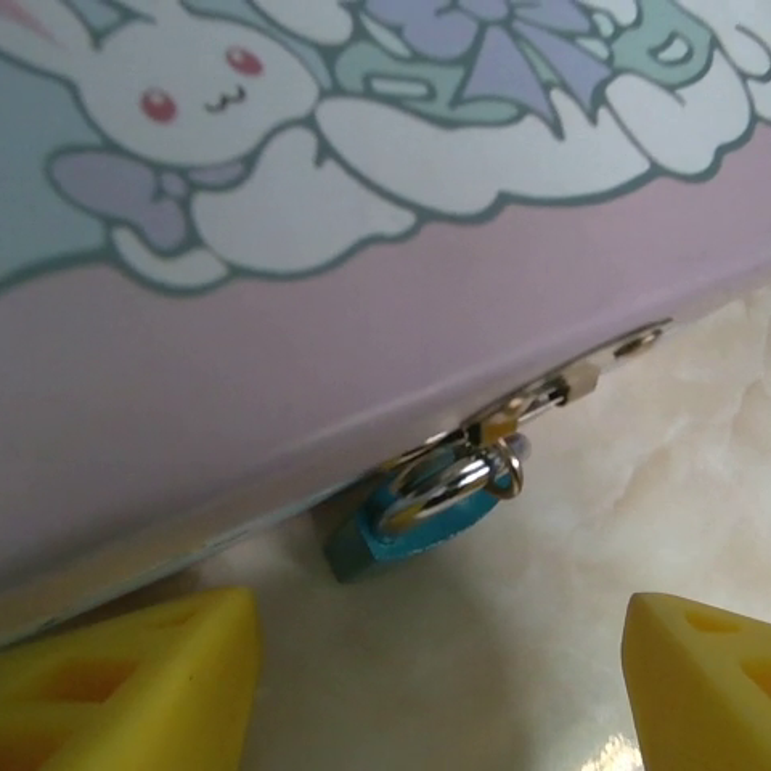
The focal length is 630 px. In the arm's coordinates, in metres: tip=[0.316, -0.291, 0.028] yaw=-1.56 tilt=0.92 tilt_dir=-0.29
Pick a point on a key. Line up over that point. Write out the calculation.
Key: at (506, 469)
Going straight down, the gripper lands at: (410, 626)
Offset right in the image ≈ 0.002 m
Offset up in the image ≈ 0.019 m
Image right, in the arm's axes = (cos(yaw), sin(yaw)) = (cos(-1.56), sin(-1.56)) = (0.011, -1.000)
Image up, in the arm's axes = (-sin(yaw), cos(yaw)) = (1.000, 0.011)
Move = offset right · image right + offset up · image up = 0.002 · (0.011, -1.000) + 0.019 · (1.000, 0.011) = (0.019, -0.002) m
New position = tip + move = (0.316, -0.291) + (0.019, -0.002) = (0.335, -0.293) m
Length of the move = √(0.019² + (-0.002)²) = 0.019 m
Already lined up (within 0.02 m)? 0.019 < 0.02, so yes
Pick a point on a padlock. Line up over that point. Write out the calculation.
Padlock: at (412, 526)
Going straight down, the gripper lands at: (410, 626)
Offset right in the image ≈ -0.008 m
Offset up in the image ≈ 0.012 m
Image right, in the arm's axes = (cos(yaw), sin(yaw)) = (cos(-1.56), sin(-1.56)) = (0.011, -1.000)
Image up, in the arm's axes = (-sin(yaw), cos(yaw)) = (1.000, 0.011)
Move = offset right · image right + offset up · image up = -0.008 · (0.011, -1.000) + 0.012 · (1.000, 0.011) = (0.012, 0.008) m
New position = tip + move = (0.316, -0.291) + (0.012, 0.008) = (0.328, -0.283) m
Length of the move = √(0.012² + 0.008²) = 0.014 m
Already lined up (within 0.02 m)? 0.014 < 0.02, so yes
